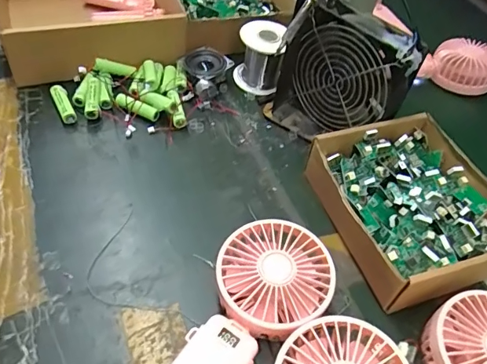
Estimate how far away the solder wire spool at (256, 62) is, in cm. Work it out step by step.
Opposite edges: (266, 20), (255, 95)
Physical span: about 9.0 cm
Apparent span = sqrt((266 - 255)^2 + (95 - 20)^2) = 76 px
Focal length: about 440 px
Distance from the camera = focal length * physical span / apparent span = 440 * 9.0 / 76 = 52.1 cm
